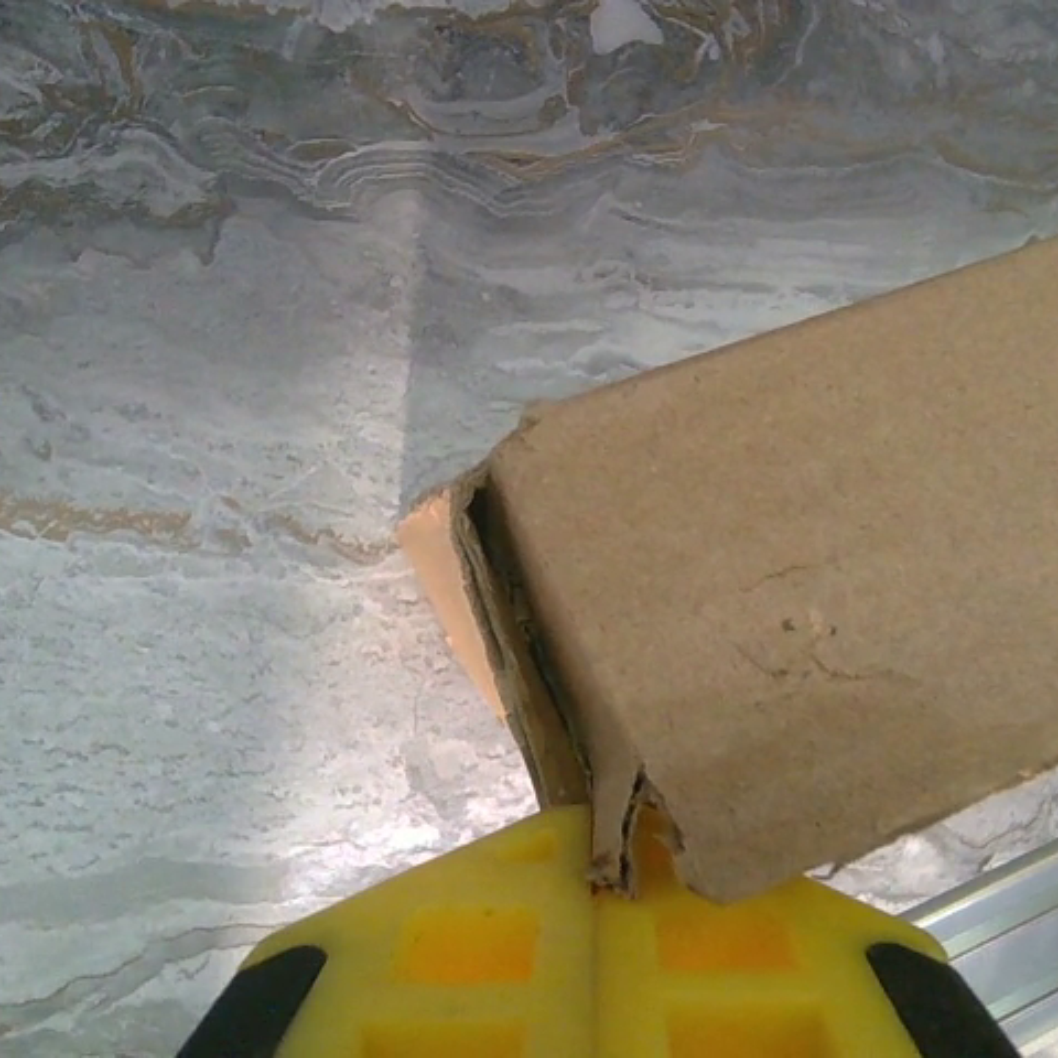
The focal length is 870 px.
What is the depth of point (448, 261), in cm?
23.9
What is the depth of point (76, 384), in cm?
21.8
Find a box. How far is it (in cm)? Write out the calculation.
Position in the image: (794, 589)
Opposite edges: (823, 315), (984, 796)
Size in pixels = √((984 − 823)² + (796 − 315)²) = 507 px
True size ≈ 5.1 cm
Distance from the camera = focal length × true size ÷ size in pixels = 870 × 5.1 ÷ 507 = 8.8 cm
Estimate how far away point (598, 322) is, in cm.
25.0
